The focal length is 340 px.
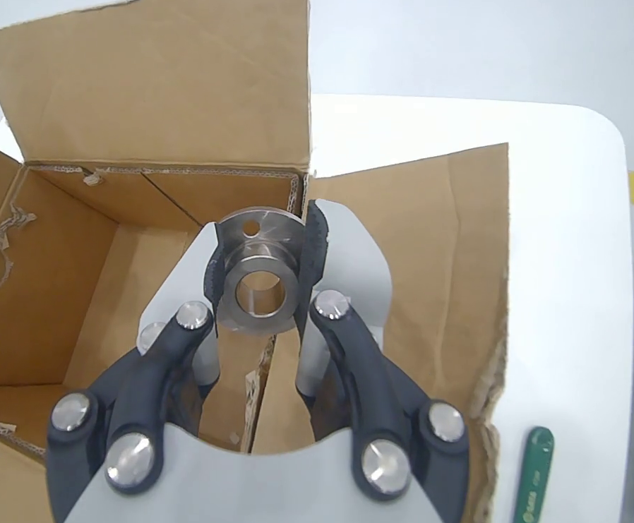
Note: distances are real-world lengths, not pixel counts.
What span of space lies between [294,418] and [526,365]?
24.8 cm

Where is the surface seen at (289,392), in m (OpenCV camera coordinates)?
(-0.018, 0.077, 0.202)

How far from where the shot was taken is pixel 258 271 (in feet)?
0.407

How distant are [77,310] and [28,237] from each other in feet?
0.386

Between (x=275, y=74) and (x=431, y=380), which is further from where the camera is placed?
(x=275, y=74)

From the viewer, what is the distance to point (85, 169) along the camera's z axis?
291 mm

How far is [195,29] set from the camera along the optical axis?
0.202 meters

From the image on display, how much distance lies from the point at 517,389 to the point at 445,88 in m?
1.067

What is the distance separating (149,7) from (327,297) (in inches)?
9.40

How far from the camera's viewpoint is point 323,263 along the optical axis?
0.351 feet

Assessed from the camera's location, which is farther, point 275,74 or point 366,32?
point 366,32

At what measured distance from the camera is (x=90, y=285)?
1.330ft

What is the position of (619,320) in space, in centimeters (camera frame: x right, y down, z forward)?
(27.6, 5.4, 33.7)

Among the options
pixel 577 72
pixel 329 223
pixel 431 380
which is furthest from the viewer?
pixel 577 72

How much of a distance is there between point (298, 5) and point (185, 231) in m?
0.307

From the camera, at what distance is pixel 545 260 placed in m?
0.360

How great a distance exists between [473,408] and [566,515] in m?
0.253

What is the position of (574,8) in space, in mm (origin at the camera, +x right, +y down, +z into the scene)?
(889, -858, 1136)

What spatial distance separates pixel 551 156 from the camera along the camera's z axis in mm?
386

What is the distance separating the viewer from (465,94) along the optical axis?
1.104 meters

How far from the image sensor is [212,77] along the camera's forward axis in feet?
0.714

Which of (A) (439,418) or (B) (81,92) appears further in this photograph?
(B) (81,92)

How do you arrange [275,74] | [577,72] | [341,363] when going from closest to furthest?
[341,363] < [275,74] < [577,72]
